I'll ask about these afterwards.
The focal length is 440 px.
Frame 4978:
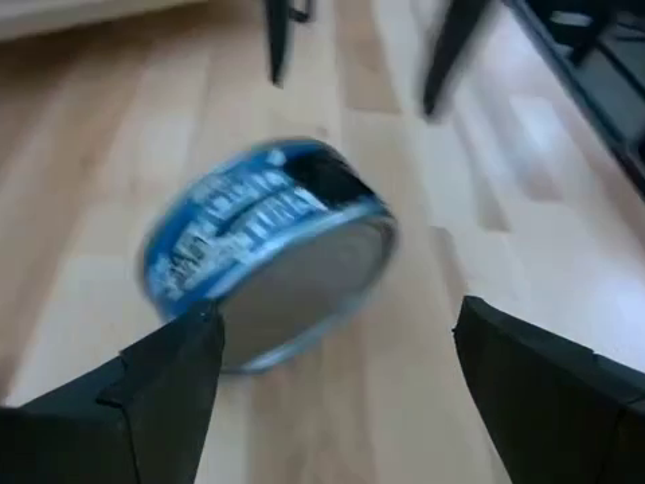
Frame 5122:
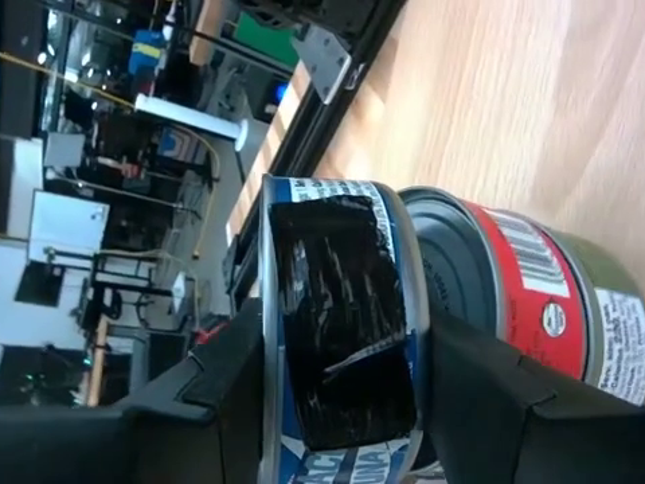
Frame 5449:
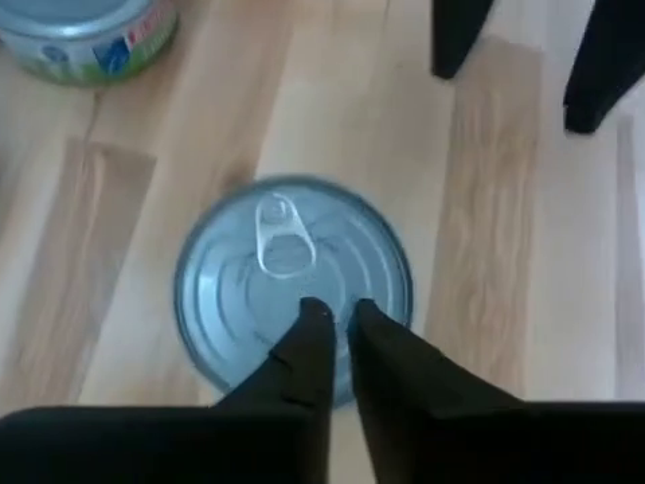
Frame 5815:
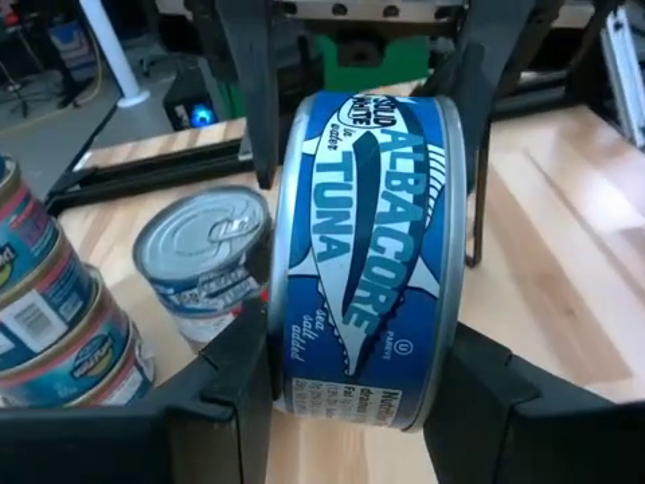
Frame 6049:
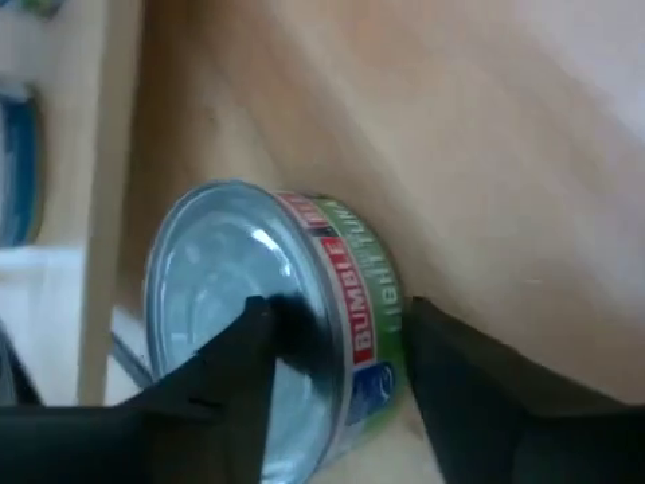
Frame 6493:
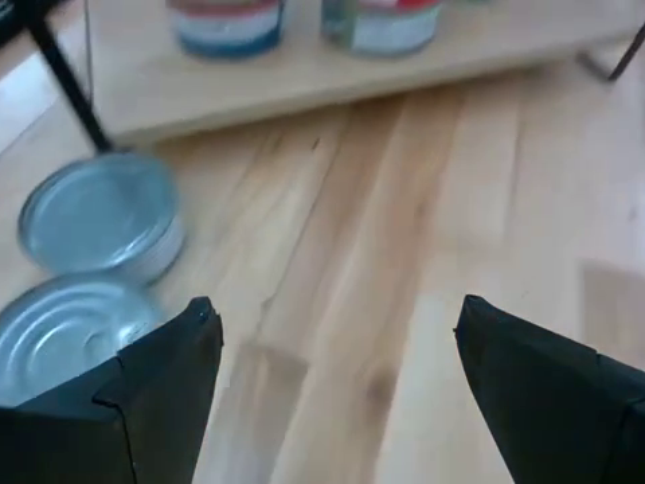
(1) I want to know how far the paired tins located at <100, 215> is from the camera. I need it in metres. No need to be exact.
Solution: 0.23
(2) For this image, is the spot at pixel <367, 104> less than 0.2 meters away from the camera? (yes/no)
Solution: No.
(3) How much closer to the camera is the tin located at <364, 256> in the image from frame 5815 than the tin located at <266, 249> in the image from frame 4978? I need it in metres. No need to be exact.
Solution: 0.04
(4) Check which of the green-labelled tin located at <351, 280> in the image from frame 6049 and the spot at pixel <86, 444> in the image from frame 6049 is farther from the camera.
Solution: green-labelled tin located at <351, 280> in the image from frame 6049
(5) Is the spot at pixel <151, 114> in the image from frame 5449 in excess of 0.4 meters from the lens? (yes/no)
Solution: No.
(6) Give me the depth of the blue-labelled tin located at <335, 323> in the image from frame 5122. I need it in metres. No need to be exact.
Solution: 0.08
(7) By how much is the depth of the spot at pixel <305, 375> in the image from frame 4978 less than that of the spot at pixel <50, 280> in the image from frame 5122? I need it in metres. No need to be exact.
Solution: 3.29
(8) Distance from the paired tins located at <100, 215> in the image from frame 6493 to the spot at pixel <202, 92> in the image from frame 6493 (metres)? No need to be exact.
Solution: 0.10
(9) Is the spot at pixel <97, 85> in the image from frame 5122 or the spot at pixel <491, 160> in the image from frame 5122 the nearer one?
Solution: spot at pixel <491, 160> in the image from frame 5122
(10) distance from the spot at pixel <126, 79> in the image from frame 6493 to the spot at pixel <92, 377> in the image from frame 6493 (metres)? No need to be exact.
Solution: 0.27
